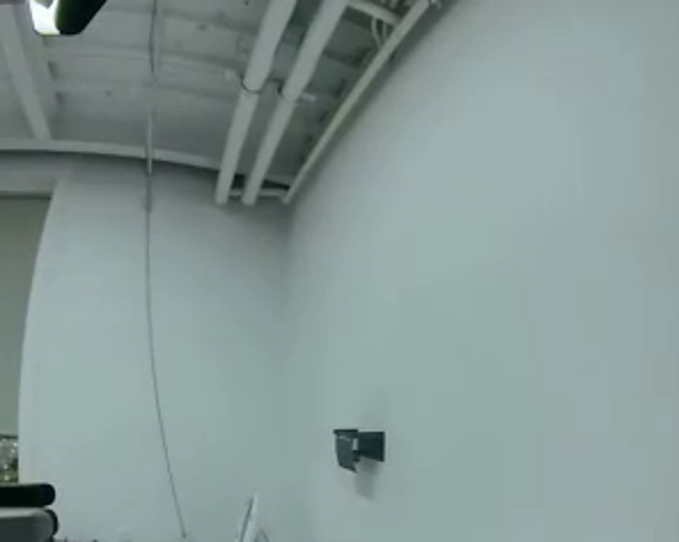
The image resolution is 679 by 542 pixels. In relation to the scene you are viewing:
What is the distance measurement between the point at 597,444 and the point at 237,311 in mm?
1984

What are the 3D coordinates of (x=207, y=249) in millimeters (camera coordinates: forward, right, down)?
(2204, -839, -166)

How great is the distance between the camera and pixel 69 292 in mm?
1739

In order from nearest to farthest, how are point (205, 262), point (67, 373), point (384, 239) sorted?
1. point (384, 239)
2. point (67, 373)
3. point (205, 262)

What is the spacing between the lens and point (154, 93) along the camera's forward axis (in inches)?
75.40

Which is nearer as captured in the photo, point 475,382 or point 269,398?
point 475,382

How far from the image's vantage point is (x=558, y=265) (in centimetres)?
64.5

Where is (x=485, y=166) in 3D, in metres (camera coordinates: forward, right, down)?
(0.898, 0.369, -0.281)

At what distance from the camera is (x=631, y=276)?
1.662ft

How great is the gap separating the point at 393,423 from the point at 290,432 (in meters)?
0.980

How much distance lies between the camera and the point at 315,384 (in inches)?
61.68

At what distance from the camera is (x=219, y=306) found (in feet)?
6.835

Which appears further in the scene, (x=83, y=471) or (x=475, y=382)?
(x=83, y=471)

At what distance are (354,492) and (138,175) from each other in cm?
232.3

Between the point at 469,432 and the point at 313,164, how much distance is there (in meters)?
1.705

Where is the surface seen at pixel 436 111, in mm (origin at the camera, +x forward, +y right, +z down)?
(1141, 311, -527)

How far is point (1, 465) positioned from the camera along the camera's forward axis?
129.6 centimetres

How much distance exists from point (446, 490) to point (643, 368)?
1.753 feet

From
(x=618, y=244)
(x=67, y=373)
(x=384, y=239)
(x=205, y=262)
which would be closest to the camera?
(x=618, y=244)

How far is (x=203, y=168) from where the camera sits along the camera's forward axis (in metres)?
2.424

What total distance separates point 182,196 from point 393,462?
6.945 ft

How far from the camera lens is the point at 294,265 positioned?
2.164 meters
